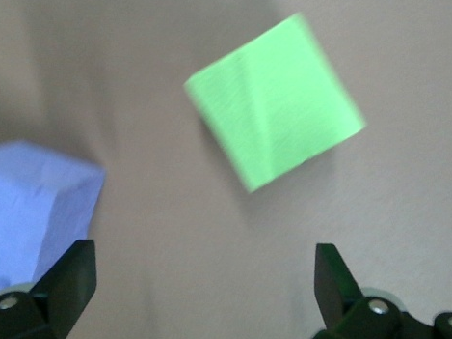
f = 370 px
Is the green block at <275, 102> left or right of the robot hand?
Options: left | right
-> right
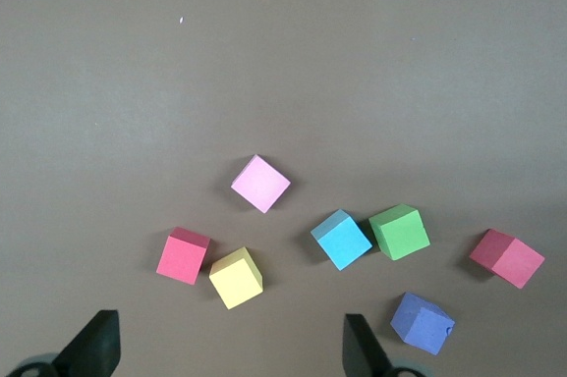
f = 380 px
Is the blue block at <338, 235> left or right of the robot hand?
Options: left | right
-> right
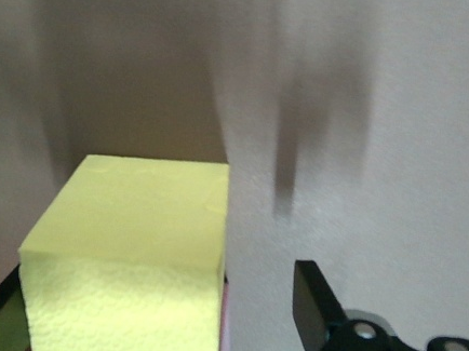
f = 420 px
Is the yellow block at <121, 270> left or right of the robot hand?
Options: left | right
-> left
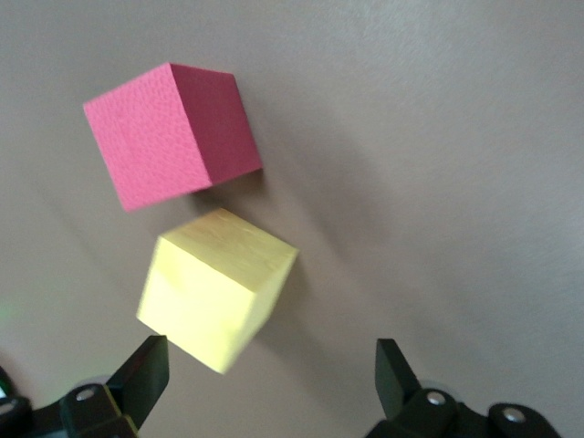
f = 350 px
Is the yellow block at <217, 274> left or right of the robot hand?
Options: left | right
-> left
